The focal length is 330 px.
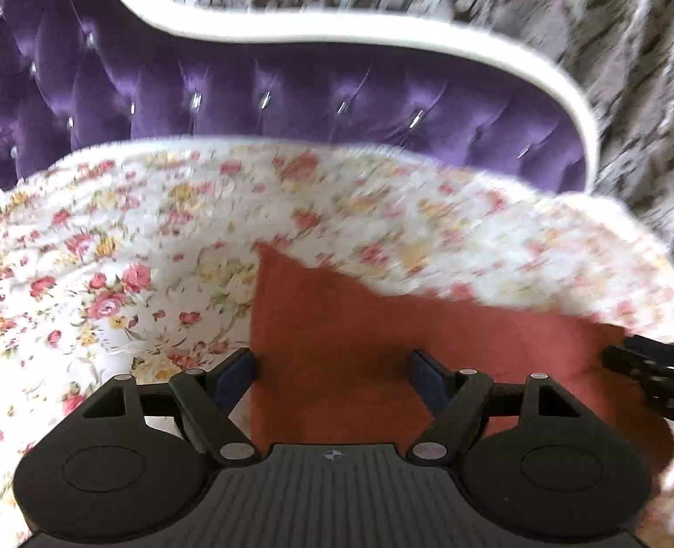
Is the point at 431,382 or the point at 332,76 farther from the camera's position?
the point at 332,76

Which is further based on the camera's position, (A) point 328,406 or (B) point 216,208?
(B) point 216,208

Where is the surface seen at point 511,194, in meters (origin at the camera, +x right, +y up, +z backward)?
(0.245, 0.112, -0.402)

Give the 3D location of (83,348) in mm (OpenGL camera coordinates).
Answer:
(-162, -47, -158)

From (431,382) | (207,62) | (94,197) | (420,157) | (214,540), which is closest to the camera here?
(214,540)

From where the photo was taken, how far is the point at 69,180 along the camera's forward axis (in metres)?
0.278

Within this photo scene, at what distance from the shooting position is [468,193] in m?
0.376

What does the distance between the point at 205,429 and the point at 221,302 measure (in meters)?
0.149

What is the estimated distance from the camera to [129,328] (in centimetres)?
17.8

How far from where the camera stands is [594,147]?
0.448 m

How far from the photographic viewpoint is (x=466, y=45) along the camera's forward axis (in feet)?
1.134

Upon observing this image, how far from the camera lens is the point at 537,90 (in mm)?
371

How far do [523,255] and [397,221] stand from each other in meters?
0.145

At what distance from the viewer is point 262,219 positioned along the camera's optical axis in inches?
10.68

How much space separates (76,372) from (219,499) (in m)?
0.174

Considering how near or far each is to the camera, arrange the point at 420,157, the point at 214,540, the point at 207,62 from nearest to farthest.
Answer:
the point at 214,540
the point at 207,62
the point at 420,157

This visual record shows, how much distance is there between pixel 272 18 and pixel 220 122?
163 mm

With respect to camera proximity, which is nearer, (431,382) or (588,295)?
(431,382)

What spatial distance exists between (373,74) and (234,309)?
0.333m

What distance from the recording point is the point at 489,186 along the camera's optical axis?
40.3 centimetres

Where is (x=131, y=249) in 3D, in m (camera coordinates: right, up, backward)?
(-0.165, 0.020, -0.224)

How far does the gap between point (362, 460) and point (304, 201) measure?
264mm

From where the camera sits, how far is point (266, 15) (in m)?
0.322
